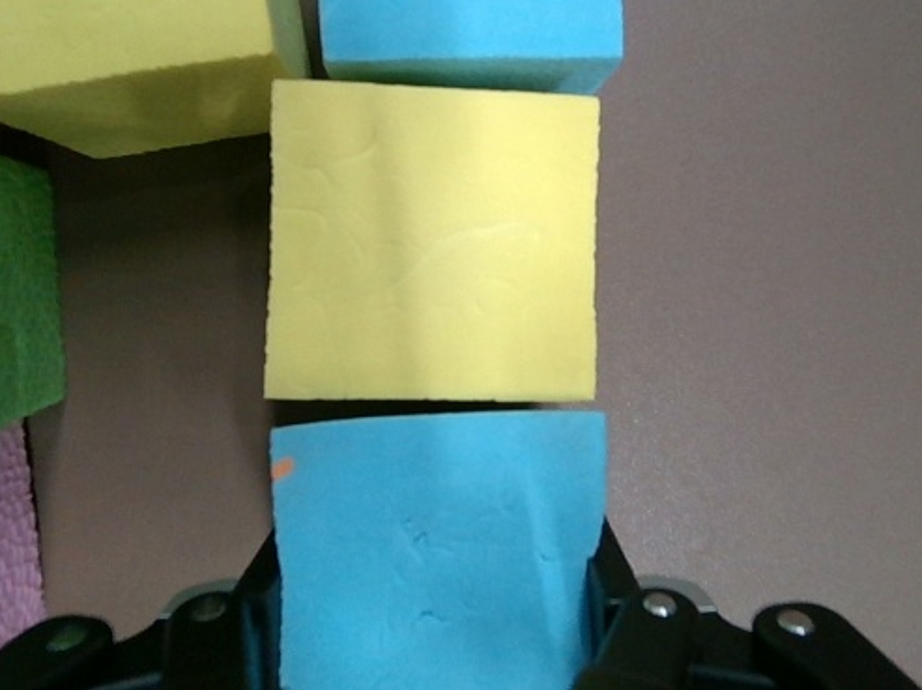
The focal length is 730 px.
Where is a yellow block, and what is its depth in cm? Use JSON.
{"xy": [434, 240], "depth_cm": 13.6}
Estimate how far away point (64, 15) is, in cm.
13.0
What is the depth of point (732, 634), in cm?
11.4
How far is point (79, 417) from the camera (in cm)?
18.6
